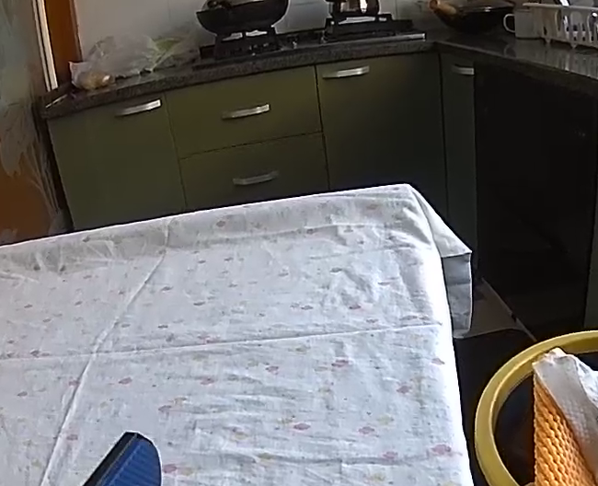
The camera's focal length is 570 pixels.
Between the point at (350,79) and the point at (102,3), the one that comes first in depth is the point at (350,79).
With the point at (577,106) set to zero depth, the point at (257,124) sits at 0.77 m.
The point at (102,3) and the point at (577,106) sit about 1.79 m from each other.
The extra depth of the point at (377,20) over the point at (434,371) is 1.49 m.
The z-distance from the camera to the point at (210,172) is 1.78 m.
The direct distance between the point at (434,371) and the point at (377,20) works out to 1.73 m.
